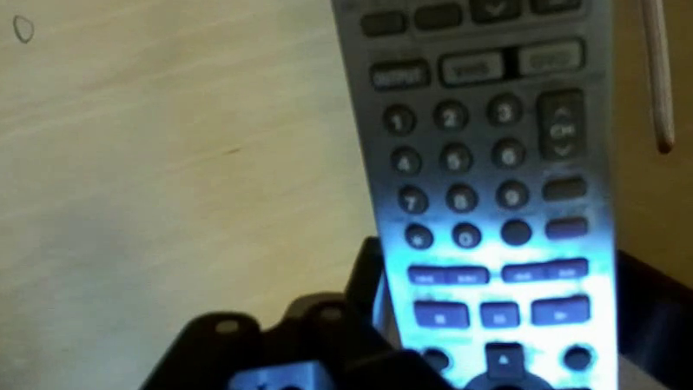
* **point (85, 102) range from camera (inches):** 14
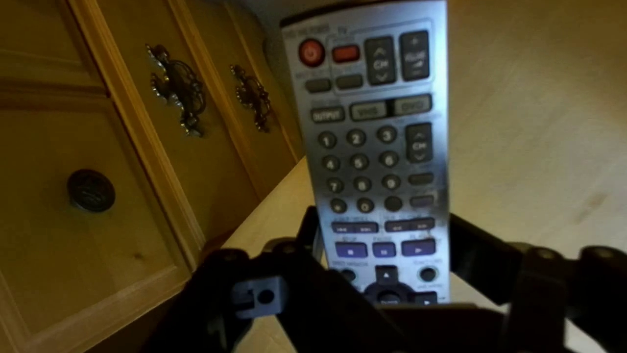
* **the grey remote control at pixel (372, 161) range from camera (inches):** 5
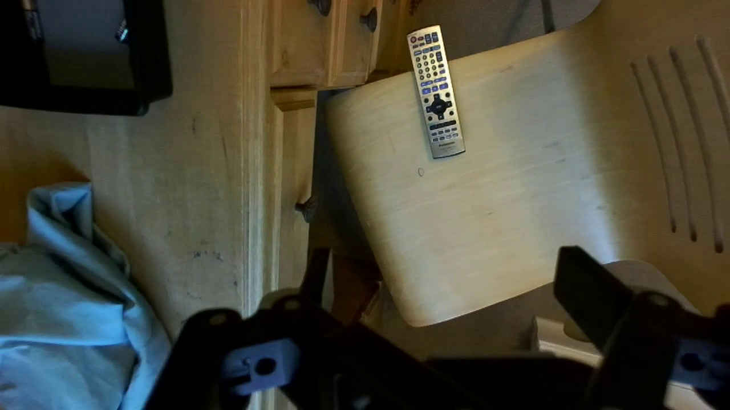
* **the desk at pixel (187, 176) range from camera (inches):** 16
